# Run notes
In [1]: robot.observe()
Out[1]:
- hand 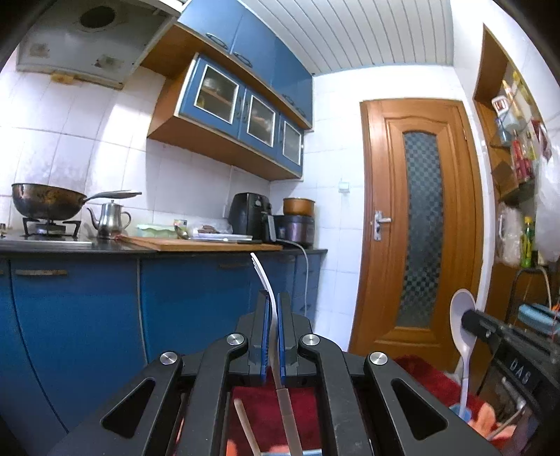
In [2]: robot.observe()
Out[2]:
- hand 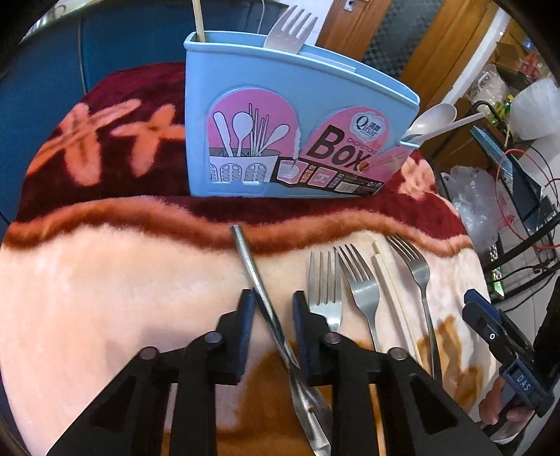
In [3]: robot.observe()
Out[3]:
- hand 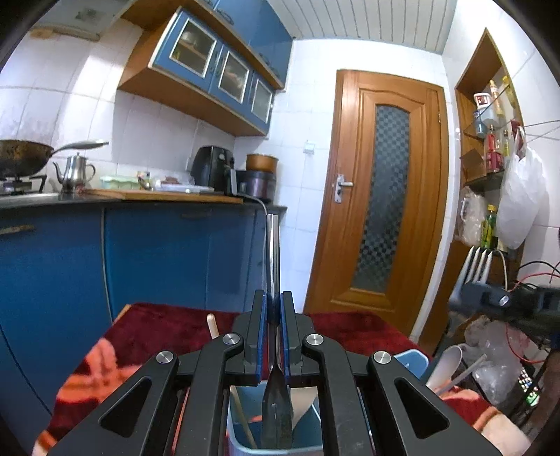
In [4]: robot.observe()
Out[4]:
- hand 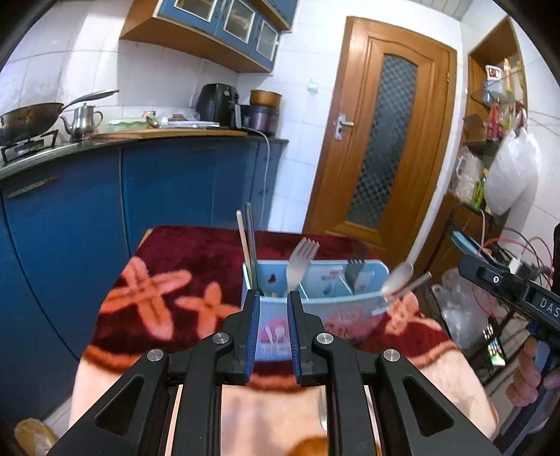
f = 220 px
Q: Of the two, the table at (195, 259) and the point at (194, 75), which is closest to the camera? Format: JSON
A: {"estimate": "table at (195, 259)"}
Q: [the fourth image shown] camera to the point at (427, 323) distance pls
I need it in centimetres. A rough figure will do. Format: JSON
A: {"estimate_cm": 32}
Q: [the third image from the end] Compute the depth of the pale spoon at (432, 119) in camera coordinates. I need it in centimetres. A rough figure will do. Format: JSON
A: {"estimate_cm": 14}
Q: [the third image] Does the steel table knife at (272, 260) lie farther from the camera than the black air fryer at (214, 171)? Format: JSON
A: {"estimate": false}
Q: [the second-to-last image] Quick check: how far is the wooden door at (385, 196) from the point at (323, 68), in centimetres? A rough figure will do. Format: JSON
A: {"estimate_cm": 112}
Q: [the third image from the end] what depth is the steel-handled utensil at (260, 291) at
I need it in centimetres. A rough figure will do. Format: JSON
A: {"estimate_cm": 12}
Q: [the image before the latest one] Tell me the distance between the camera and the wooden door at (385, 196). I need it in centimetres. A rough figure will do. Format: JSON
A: {"estimate_cm": 124}
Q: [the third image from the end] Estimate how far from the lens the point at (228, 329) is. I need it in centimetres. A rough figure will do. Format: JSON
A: {"estimate_cm": 8}
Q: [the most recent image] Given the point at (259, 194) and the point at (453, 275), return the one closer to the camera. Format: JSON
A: {"estimate": "point at (453, 275)"}
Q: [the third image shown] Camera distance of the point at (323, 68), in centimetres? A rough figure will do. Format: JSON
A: {"estimate_cm": 128}
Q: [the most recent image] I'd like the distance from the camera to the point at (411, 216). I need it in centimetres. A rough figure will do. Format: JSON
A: {"estimate_cm": 131}
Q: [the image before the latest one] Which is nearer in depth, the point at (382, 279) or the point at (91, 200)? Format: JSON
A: {"estimate": "point at (91, 200)"}
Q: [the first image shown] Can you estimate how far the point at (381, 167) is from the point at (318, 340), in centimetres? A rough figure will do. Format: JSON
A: {"estimate_cm": 141}
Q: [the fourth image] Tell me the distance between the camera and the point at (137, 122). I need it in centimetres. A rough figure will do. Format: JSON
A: {"estimate_cm": 76}
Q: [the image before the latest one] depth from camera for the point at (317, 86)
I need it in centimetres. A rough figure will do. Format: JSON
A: {"estimate_cm": 132}
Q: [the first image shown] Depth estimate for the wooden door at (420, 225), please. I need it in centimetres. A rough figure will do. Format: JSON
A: {"estimate_cm": 111}
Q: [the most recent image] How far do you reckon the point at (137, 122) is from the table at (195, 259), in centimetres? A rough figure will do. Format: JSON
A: {"estimate_cm": 87}
